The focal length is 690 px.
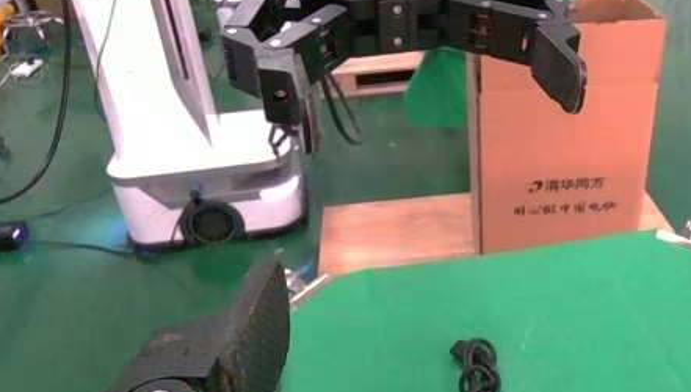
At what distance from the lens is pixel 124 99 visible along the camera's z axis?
7.684 feet

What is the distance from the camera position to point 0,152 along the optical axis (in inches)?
135.17

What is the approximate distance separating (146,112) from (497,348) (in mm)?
1820

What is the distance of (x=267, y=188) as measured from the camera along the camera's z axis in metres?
2.488

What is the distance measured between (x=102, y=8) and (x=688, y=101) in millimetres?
2114

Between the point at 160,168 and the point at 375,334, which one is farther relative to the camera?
the point at 160,168

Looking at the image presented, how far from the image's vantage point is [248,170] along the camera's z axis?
240.9 centimetres

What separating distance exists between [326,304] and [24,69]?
3.949 m

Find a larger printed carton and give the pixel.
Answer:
(566,123)

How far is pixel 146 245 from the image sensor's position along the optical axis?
2563mm

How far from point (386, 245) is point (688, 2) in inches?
100.35

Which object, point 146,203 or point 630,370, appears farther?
point 146,203

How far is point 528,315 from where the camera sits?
0.842m

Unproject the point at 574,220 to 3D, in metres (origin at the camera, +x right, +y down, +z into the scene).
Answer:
(0.603, 0.063, 1.735)

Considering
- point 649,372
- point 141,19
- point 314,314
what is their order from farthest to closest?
1. point 141,19
2. point 314,314
3. point 649,372

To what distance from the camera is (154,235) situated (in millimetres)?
2530

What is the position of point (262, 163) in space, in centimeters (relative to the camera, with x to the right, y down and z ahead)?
(-26.6, -10.3, 239.6)

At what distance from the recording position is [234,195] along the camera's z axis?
8.166 ft
